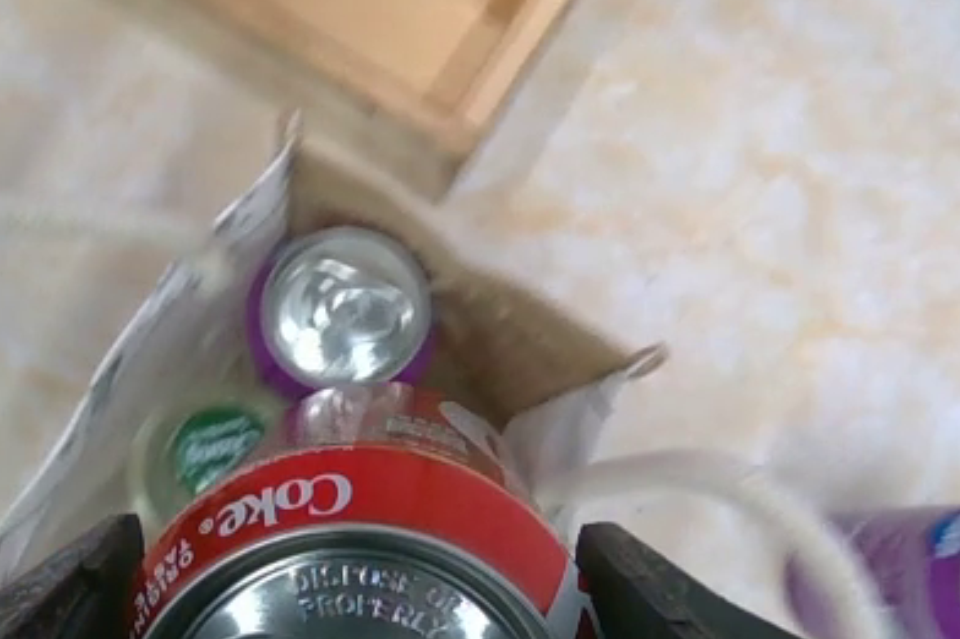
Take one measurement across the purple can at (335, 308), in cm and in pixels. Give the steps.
Physical span ≈ 6.1 cm
Opposite edges: (248, 323), (429, 292)
Apparent span = √((429 - 248)² + (323 - 292)²) = 184 px
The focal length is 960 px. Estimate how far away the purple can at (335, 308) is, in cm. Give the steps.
Distance from the camera = focal length · physical span / apparent span = 960 · 6.1 / 184 = 31.8 cm
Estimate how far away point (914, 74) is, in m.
0.503
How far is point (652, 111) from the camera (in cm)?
47.5
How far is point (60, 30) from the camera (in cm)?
43.4
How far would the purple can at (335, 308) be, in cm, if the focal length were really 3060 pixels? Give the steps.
Distance from the camera = focal length · physical span / apparent span = 3060 · 6.1 / 184 = 101.4 cm
